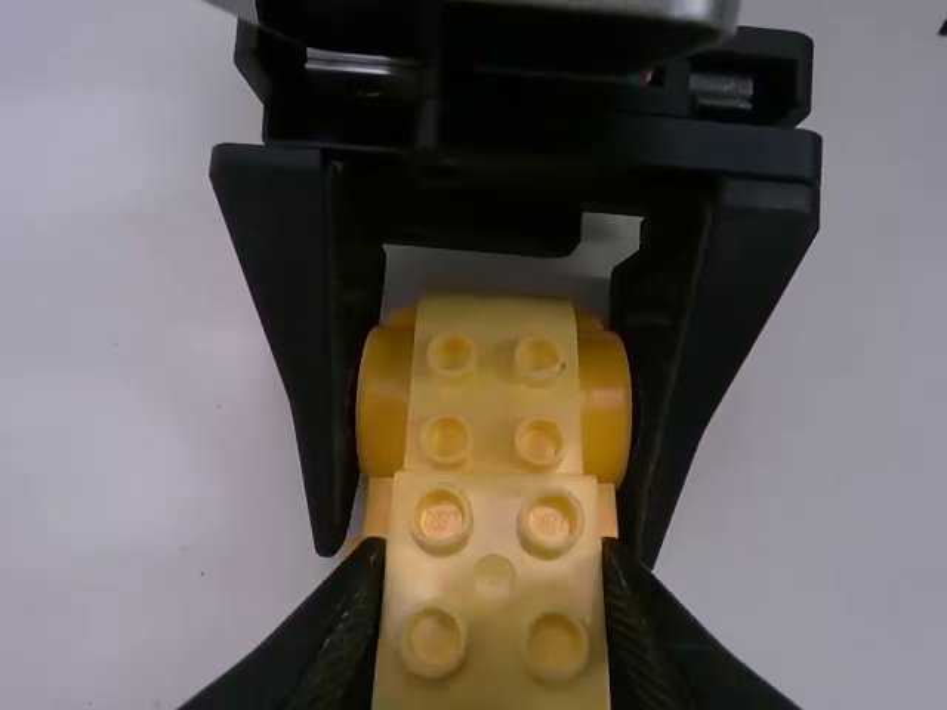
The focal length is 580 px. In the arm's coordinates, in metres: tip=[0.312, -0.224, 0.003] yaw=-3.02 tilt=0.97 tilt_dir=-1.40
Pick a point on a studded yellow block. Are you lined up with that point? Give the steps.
Studded yellow block: at (491, 607)
Where the gripper would land if lowered straight down: (489, 570)
Error right in the image: about 0.000 m
Error up in the image: about -0.007 m
Image right, in the arm's axes = (cos(yaw), sin(yaw)) = (cos(-3.02), sin(-3.02)) = (-0.993, -0.121)
Image up, in the arm's axes = (-sin(yaw), cos(yaw)) = (0.121, -0.993)
Move = error right * image right + error up * image up = 0.000 * (-0.993, -0.121) + (-0.007) * (0.121, -0.993) = (-0.001, 0.007) m
Target = tip + move = (0.312, -0.224) + (-0.001, 0.007) = (0.311, -0.217) m
Length of the move = sqrt((-0.001)^2 + 0.007^2) = 0.007 m
Lined up (within 0.02 m)? 0.007 < 0.02, so yes
